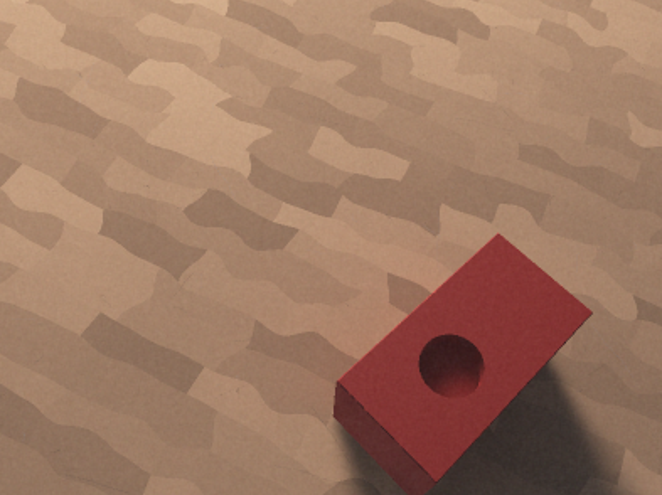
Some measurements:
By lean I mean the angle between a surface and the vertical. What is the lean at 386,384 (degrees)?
90
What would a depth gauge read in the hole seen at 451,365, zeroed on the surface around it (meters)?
0.009
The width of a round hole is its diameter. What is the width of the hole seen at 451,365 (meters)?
0.026
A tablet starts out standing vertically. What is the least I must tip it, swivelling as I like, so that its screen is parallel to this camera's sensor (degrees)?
61
